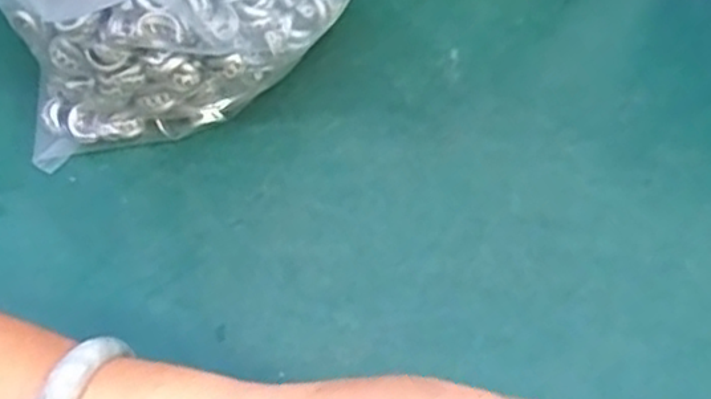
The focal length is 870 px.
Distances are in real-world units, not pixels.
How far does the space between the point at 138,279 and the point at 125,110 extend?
0.08 meters

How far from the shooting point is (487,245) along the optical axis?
1.150 feet

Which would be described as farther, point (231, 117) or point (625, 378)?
point (231, 117)

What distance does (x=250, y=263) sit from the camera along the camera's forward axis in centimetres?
34.2

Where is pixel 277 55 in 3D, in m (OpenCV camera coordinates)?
(-0.031, -0.058, 0.348)

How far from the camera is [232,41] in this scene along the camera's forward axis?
33.2 centimetres

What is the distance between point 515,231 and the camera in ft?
1.17

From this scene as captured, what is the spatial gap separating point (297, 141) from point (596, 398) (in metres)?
0.16

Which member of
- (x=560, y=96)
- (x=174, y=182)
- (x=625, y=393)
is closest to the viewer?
(x=625, y=393)

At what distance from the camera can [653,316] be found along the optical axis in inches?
13.18

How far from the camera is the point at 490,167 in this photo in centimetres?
37.4

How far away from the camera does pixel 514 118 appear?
0.39m

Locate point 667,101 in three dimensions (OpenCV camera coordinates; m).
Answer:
(0.135, -0.043, 0.401)

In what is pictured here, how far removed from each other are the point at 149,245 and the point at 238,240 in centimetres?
3.6

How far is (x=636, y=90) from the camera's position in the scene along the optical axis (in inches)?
15.87

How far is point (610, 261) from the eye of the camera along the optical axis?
0.35 m

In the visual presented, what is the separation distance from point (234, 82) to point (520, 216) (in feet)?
0.42

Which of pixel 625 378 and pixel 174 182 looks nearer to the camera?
pixel 625 378

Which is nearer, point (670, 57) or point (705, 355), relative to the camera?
point (705, 355)

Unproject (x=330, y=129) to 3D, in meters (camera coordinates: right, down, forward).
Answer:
(-0.011, -0.031, 0.383)

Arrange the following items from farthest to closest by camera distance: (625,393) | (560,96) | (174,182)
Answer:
1. (560,96)
2. (174,182)
3. (625,393)

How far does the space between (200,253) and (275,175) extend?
0.159ft

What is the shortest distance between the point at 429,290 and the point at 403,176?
0.06 metres
